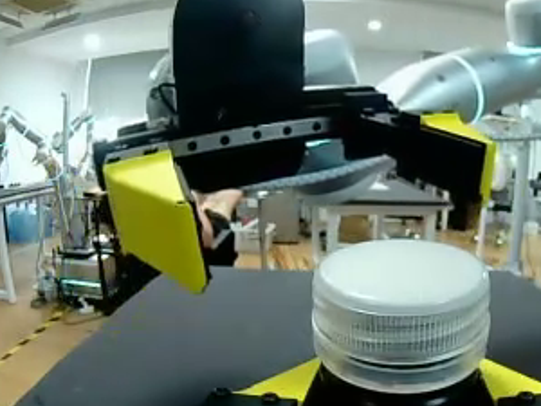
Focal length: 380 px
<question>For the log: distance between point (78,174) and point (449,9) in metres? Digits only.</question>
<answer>3.3</answer>
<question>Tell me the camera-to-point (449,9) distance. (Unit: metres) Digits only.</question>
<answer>2.8</answer>
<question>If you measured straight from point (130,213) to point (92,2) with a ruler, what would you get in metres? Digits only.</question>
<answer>4.1</answer>
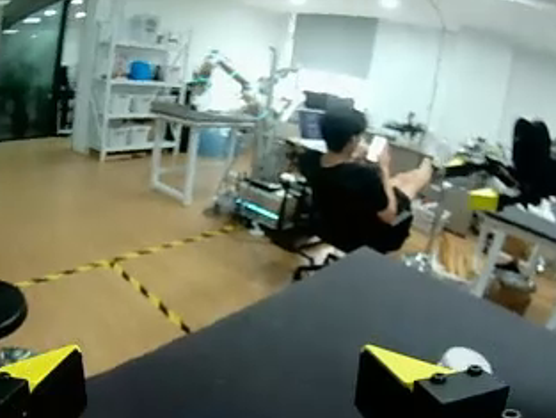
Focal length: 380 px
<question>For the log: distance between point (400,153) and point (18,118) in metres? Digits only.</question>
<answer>5.1</answer>
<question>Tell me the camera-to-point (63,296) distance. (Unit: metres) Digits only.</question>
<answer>1.7</answer>
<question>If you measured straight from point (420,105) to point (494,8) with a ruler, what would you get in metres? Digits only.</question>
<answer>1.6</answer>
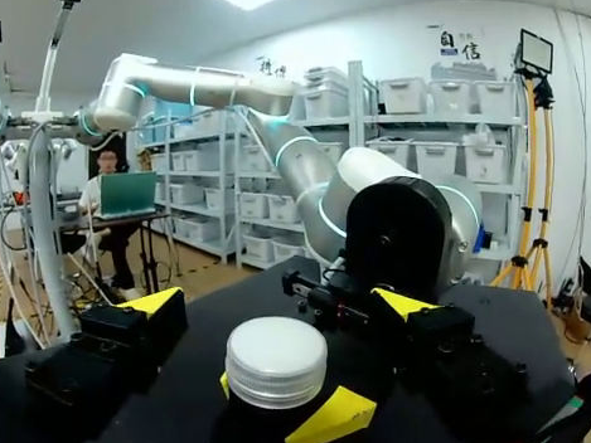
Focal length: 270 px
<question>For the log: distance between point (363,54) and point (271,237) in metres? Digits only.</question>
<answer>1.8</answer>
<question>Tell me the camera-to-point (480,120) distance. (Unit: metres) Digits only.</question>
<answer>1.3</answer>
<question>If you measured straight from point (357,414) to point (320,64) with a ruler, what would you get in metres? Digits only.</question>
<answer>2.7</answer>
